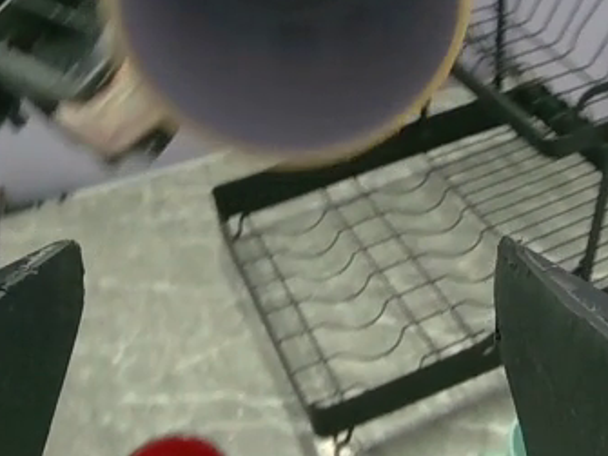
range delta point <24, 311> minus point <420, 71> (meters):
-0.057
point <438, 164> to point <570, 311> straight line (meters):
0.737
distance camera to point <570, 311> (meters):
0.104
